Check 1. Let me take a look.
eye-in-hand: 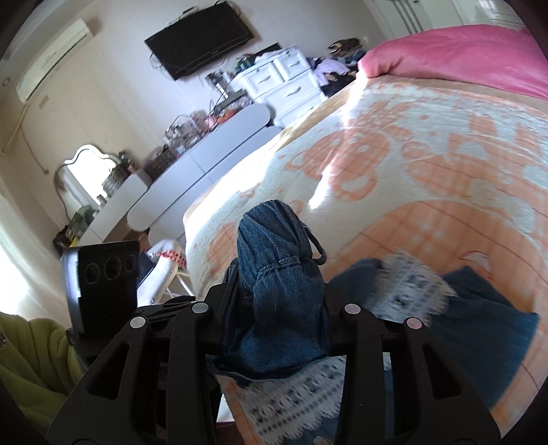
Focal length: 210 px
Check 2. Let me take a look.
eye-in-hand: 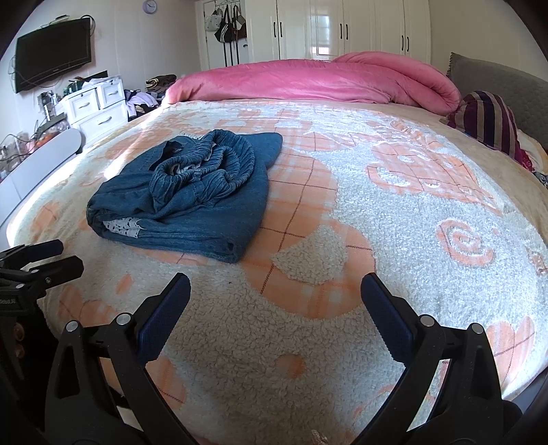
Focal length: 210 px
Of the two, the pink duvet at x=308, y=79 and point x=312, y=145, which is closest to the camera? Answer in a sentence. Between the pink duvet at x=308, y=79 and point x=312, y=145, the lens is nearest to point x=312, y=145.
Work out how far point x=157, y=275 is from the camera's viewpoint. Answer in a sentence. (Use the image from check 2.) Measured from the camera, point x=157, y=275 is 0.142 meters away.
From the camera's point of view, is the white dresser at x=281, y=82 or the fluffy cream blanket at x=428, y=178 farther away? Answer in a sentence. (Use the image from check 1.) Seen from the camera, of the fluffy cream blanket at x=428, y=178 and the white dresser at x=281, y=82 the further one is the white dresser.
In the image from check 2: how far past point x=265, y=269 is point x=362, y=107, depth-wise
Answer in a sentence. Relative to point x=265, y=269, point x=362, y=107 is further back by 0.493 meters.
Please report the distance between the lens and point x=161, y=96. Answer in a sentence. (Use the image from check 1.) Point x=161, y=96 lies at roughly 1.211 meters from the camera.
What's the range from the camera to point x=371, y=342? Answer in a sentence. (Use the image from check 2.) Relative to the camera, point x=371, y=342 sits at a depth of 0.097 meters.
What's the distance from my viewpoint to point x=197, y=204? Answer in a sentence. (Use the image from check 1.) The camera depth at point x=197, y=204 is 0.655 meters.
